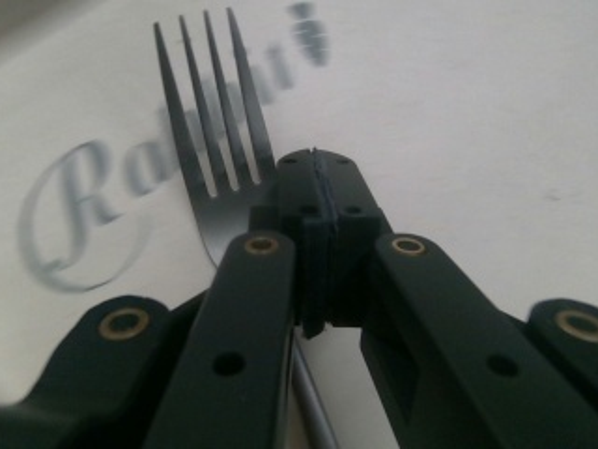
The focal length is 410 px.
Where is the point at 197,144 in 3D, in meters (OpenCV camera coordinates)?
(-0.027, -0.021, 0.104)

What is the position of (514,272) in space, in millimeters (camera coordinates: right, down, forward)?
(63, 14, 120)

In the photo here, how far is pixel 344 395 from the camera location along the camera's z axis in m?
0.105

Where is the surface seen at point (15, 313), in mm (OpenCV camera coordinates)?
(-66, 21, 90)

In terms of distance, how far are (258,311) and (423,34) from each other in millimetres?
103

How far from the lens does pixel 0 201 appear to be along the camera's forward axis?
3.64 inches

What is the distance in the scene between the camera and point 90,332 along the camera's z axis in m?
0.060

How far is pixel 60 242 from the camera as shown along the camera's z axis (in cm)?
9.4

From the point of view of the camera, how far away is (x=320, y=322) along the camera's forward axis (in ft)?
0.295

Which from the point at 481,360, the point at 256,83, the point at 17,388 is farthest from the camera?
the point at 256,83

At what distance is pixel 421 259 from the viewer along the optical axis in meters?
0.078

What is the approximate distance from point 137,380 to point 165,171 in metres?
0.060

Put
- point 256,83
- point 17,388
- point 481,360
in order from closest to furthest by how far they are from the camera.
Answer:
point 481,360
point 17,388
point 256,83

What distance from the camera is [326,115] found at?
4.44 inches

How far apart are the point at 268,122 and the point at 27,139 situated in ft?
0.197

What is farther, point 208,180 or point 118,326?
point 208,180

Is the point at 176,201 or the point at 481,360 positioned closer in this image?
the point at 481,360

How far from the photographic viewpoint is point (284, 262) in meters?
0.074

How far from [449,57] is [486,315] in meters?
0.090

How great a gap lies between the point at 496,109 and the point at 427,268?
76 millimetres

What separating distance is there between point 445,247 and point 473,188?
0.020 m

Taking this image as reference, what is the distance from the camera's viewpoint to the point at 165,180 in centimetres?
10.1
